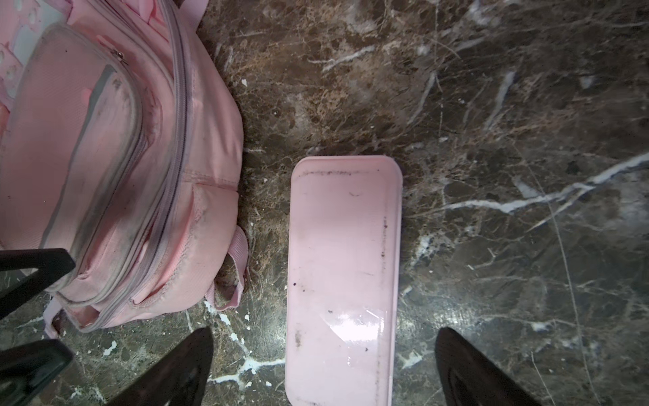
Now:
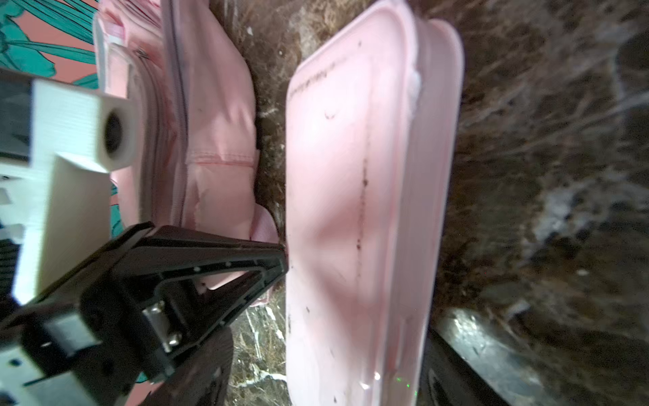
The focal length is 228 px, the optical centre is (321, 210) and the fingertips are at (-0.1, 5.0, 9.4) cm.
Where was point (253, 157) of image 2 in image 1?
[237, 183]
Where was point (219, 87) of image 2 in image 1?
[219, 122]
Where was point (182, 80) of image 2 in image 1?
[186, 108]
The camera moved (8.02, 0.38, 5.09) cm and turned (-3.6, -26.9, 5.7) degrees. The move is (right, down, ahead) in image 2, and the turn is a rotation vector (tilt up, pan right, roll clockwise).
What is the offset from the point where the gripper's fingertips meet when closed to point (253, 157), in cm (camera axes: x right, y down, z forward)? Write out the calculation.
Same point in image 1: (237, 183)
Lens distortion: small
Without the rotation = (237, 183) rotated by (3.6, 26.9, -5.7) degrees = (344, 173)
Parallax in x = 344 − 253 = 91 px
Pixels from centre = 344 − 321 = 23 px
Depth = (focal length × move right − pixels from centre × move ahead) ÷ parallax = (228 × 8.02 − 23 × 5.09) ÷ 91 = (1828.56 − 117.07) ÷ 91 = 1711.49 ÷ 91 = 18.8 cm
Right of the camera ≈ -5.7 cm
Down from the camera ≈ -4.1 cm
From the fingertips = (right, down, depth) − fingertips = (-5.7, -4.1, 18.8) − (-0.1, 5.0, 9.4) = (-5.6, -9.1, 9.4) cm
Would the fingertips close on that exact spot? no
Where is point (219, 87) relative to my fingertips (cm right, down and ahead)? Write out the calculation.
Same point in image 1: (219, 122)
Lens distortion: small
Without the rotation = (219, 122) rotated by (3.6, 26.9, -5.7) degrees = (323, 119)
Parallax in x = 323 − 219 = 104 px
Pixels from centre = 323 − 321 = 2 px
Depth = (focal length × move right − pixels from centre × move ahead) ÷ parallax = (228 × 8.02 − 2 × 5.09) ÷ 104 = (1828.56 − 10.18) ÷ 104 = 1818.38 ÷ 104 = 17.5 cm
Right of the camera ≈ -7.8 cm
Down from the camera ≈ -8.9 cm
From the fingertips = (right, down, depth) − fingertips = (-7.8, -8.9, 17.5) − (-0.1, 5.0, 9.4) = (-7.7, -13.9, 8.1) cm
Would the fingertips close on that exact spot? no
